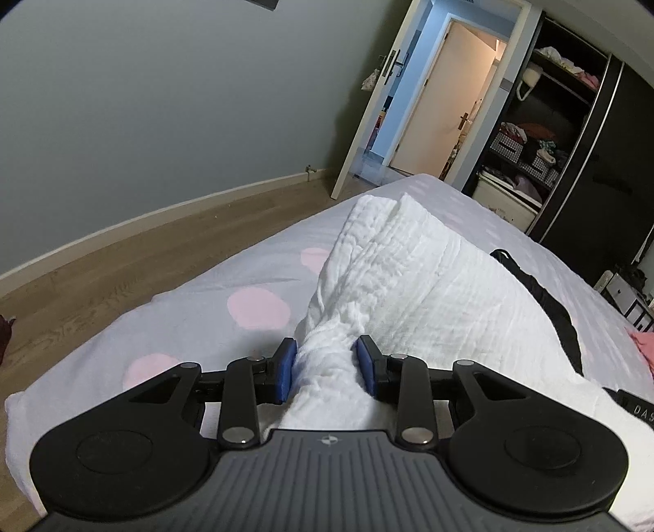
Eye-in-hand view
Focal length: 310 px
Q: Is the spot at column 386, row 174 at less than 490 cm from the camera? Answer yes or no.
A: yes
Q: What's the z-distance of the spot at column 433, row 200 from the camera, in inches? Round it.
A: 41 in
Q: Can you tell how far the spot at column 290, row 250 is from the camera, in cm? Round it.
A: 46 cm
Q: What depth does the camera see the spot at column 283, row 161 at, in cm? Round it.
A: 166 cm
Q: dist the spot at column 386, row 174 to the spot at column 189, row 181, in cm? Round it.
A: 238 cm
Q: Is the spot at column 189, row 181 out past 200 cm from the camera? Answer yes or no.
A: no
